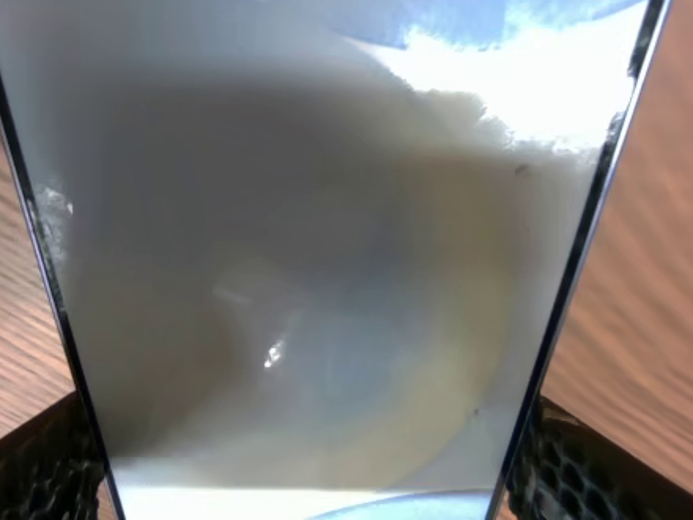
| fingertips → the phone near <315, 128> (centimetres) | 5.5 |
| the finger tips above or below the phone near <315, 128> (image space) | below |
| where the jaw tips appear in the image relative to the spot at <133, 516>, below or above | above |
